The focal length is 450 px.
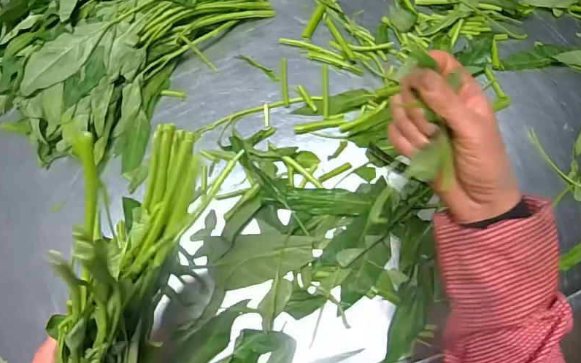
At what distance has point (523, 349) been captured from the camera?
11.98 inches

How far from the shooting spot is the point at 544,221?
0.293 meters

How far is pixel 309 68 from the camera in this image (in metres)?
0.595

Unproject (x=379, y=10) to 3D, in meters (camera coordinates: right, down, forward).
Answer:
(0.140, -0.250, 0.617)

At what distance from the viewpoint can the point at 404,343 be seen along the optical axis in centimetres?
49.5

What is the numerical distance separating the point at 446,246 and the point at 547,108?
0.378m

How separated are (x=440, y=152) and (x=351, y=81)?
0.304 metres

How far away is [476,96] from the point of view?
0.308 m

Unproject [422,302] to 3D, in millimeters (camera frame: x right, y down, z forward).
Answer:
(161, 137, 502)

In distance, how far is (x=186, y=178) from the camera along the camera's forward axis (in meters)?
0.334

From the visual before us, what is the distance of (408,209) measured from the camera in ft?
1.731

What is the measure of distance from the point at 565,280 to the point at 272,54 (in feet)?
1.637

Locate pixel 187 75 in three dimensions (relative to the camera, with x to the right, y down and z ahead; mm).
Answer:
(-139, -150, 605)

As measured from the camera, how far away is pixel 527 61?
0.582m

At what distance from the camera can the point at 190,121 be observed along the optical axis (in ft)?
1.914
